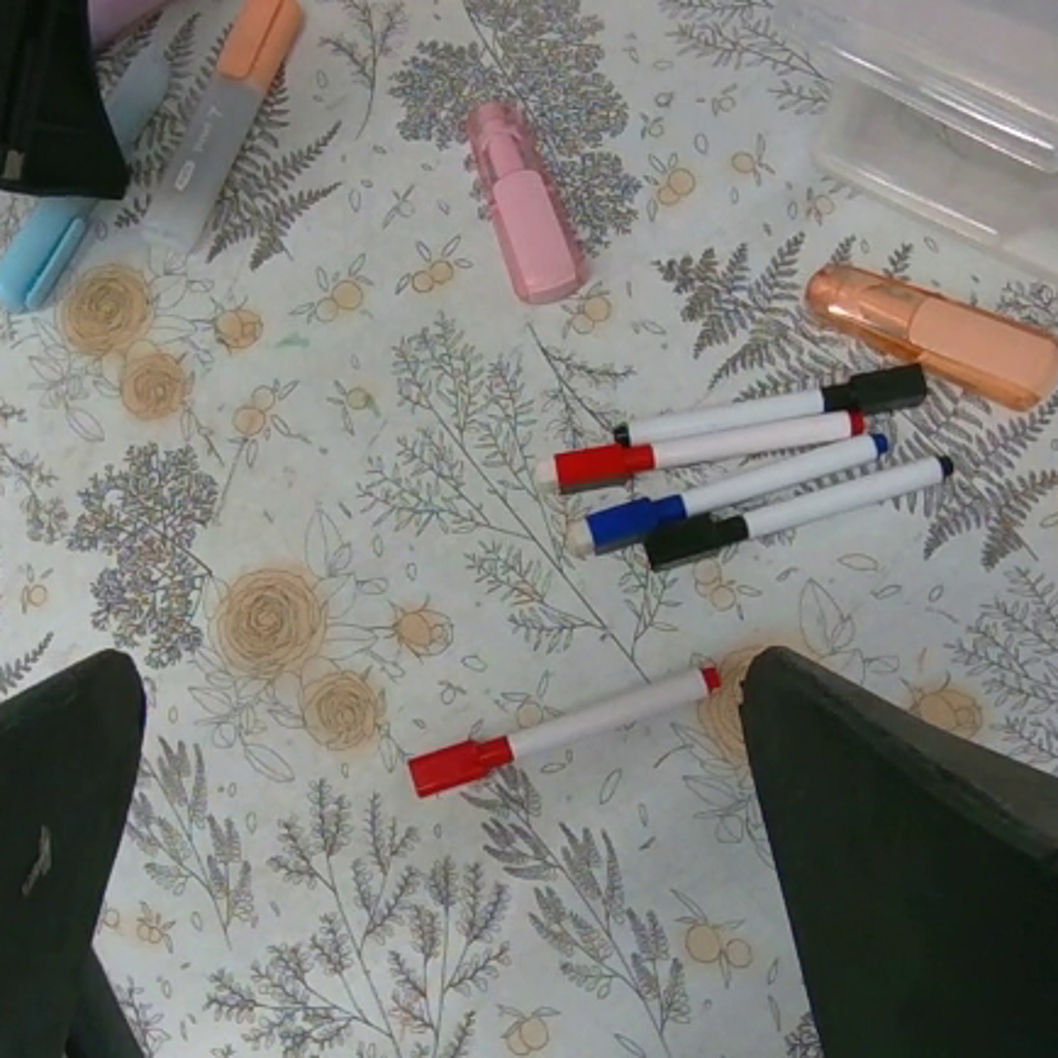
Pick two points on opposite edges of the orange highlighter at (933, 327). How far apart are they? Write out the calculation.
Physical size ~ 8.6 cm
Edges: (815, 275), (1055, 382)
Size in pixels = sqrt((1055 - 815)**2 + (382 - 275)**2) = 263 px
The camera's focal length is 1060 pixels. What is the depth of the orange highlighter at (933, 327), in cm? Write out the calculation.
Distance from the camera = focal length * physical size / size in pixels = 1060 * 8.6 / 263 = 34.7 cm
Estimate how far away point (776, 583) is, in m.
0.35
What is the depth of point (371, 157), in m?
0.42
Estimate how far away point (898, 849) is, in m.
0.10
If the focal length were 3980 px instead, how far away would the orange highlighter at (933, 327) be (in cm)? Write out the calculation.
Distance from the camera = focal length * physical size / size in pixels = 3980 * 8.6 / 263 = 130.1 cm
